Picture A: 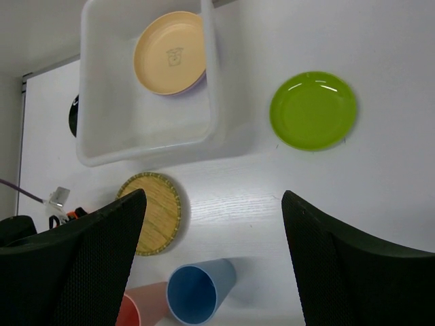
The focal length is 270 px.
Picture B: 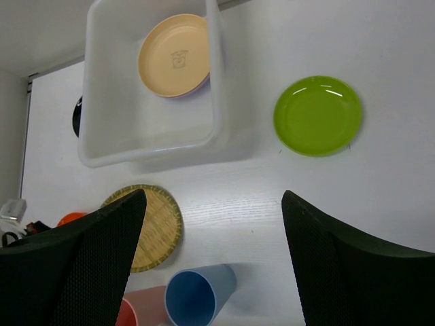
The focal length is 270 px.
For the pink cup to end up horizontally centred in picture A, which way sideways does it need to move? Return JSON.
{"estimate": "right"}
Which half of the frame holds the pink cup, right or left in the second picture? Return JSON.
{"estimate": "left"}
